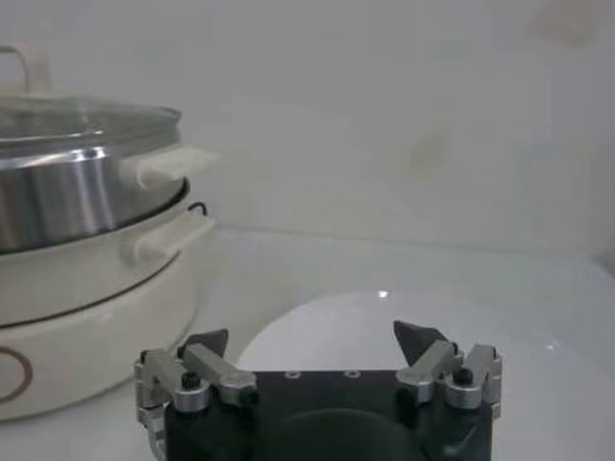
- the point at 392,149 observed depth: 61.5 cm
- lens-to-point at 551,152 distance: 57.9 cm
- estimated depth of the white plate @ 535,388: 36.7 cm
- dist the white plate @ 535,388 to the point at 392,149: 36.7 cm
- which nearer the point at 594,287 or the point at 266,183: the point at 594,287
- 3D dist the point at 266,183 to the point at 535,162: 39.6 cm
